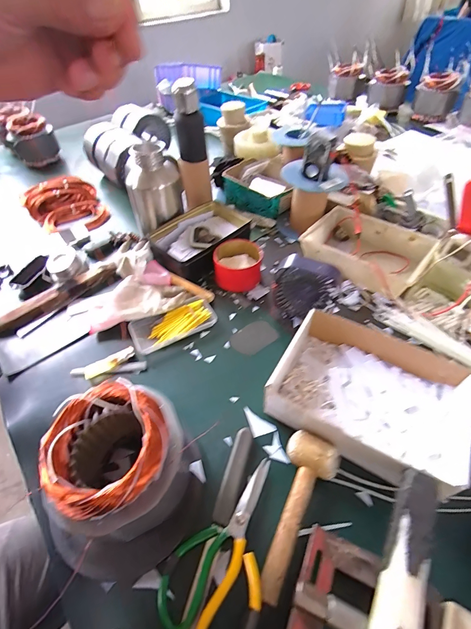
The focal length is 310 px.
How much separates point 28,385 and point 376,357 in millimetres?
587

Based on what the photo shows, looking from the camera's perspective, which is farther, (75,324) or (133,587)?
(75,324)

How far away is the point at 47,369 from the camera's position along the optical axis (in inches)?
21.65

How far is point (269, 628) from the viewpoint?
0.335m

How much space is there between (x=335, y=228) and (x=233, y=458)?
58.0 cm

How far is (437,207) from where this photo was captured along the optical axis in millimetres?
803

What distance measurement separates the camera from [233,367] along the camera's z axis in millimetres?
554

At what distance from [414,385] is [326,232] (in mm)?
411

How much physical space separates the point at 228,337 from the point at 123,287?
0.784 ft

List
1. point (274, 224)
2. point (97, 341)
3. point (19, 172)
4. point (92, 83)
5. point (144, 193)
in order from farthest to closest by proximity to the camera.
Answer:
1. point (19, 172)
2. point (274, 224)
3. point (144, 193)
4. point (97, 341)
5. point (92, 83)

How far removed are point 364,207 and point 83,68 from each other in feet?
2.453

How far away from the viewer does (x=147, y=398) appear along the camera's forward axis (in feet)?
1.189

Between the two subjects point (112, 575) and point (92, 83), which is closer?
point (92, 83)

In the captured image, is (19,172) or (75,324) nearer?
(75,324)

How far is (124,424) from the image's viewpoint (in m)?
0.447

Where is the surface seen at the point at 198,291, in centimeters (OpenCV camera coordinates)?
(-7.8, -4.9, 64.4)

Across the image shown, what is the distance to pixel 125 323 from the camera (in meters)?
0.593

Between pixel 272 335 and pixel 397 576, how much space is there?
0.357m

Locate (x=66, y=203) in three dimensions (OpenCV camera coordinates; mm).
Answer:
(-509, -337, 902)

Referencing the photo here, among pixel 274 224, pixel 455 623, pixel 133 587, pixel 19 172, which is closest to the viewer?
pixel 455 623

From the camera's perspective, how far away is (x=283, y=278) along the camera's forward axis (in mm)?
589

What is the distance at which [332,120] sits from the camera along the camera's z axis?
44.31 inches

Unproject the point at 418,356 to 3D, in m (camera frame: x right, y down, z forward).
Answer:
(0.272, 0.061, 0.473)
